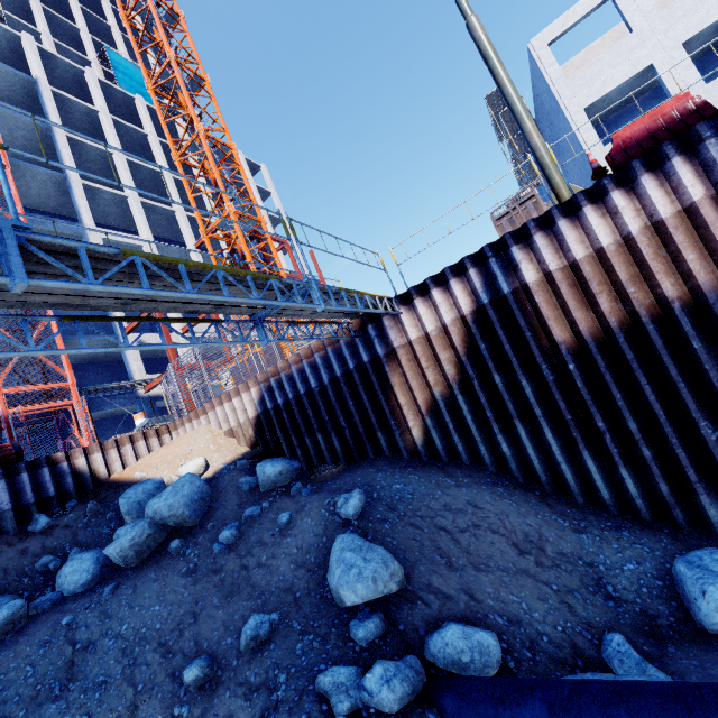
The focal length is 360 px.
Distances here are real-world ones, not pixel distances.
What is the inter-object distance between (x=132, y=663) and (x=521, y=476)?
8330mm

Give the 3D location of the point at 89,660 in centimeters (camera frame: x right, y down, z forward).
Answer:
(-488, 544, 649)

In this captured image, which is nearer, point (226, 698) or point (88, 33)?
point (226, 698)

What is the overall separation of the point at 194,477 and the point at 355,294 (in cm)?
680

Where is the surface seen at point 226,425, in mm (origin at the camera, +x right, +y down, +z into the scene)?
(-4857, 2439, 13117)

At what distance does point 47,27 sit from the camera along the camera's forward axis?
32.8m

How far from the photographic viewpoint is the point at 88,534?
10289 millimetres

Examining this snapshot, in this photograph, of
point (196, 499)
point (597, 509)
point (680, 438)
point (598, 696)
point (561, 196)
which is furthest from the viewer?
point (196, 499)

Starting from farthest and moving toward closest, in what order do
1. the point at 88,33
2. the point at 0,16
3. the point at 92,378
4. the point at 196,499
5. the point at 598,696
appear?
the point at 88,33 → the point at 0,16 → the point at 92,378 → the point at 196,499 → the point at 598,696

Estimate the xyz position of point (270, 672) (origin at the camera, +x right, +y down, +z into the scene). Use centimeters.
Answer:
(-130, 462, 529)

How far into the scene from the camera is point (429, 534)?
284 inches

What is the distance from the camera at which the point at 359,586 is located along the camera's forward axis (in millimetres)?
5383

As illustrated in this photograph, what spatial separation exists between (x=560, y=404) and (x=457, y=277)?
3.69 m

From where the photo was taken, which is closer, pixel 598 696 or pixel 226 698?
pixel 598 696

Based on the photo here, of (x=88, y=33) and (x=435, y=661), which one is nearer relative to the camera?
(x=435, y=661)

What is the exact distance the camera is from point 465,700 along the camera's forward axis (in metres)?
4.30

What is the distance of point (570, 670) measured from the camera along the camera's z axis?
5.22 m

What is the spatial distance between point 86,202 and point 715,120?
31501mm

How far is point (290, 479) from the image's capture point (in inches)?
399

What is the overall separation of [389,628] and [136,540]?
644 cm

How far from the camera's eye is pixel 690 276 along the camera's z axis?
6.65 m

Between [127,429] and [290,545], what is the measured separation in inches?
885

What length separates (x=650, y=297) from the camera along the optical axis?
7035 millimetres
